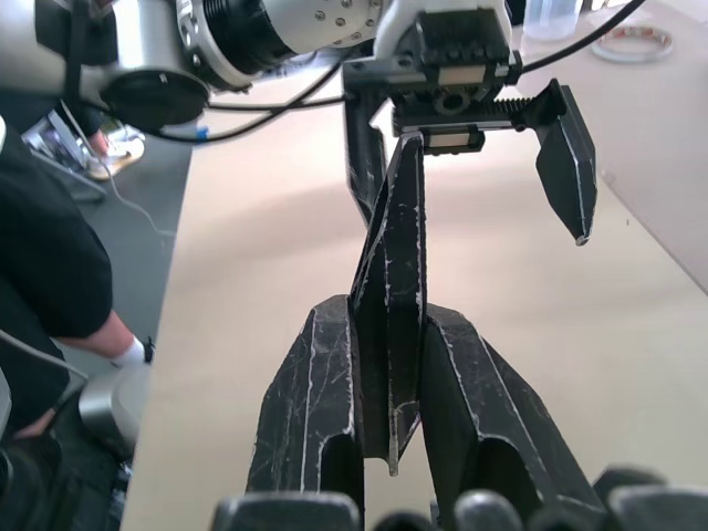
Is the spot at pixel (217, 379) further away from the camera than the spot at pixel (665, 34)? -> No.
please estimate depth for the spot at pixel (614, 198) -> 38.0 cm.
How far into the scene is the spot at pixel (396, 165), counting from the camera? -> 8.8 cm.
